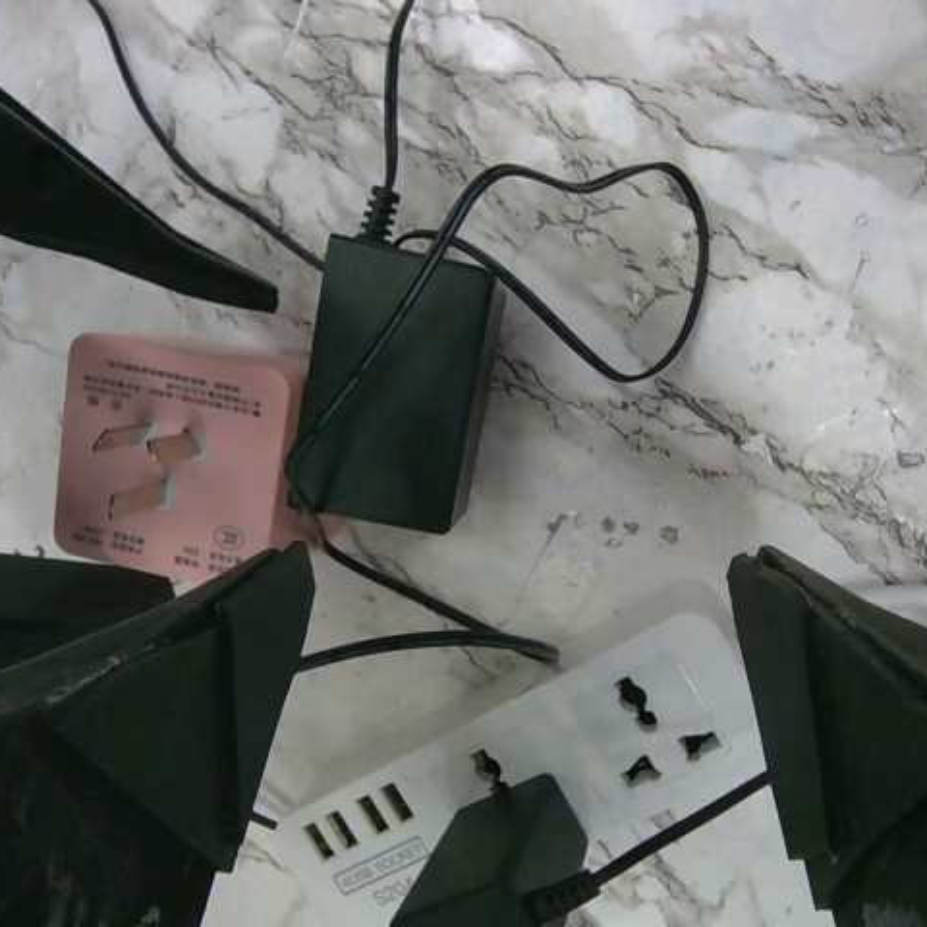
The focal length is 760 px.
Input: Answer up or down. In the frame, which way is the white power strip at (626, 763) from the black adapter at (389, 462)?
Output: Down
Input: The black adapter at (389, 462): move left or right to align with the gripper?
Output: Right
Input: In image coordinates, is the black adapter at (389, 462) located right or left of the white power strip at (626, 763)?
Output: Left
